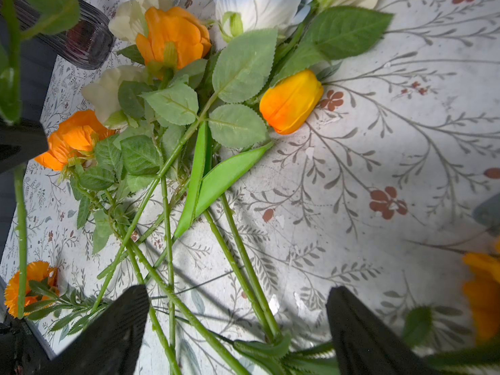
Please say whether the ruffled orange marigold @ (71,140) lies to the right of the robot's hand. No
Is the gap between the fingertips and the orange bud @ (288,102) smaller than 71 mm? No
From where this photo was taken, how far away is the ruffled orange marigold @ (71,140) in mm? Leave out the unit. 313
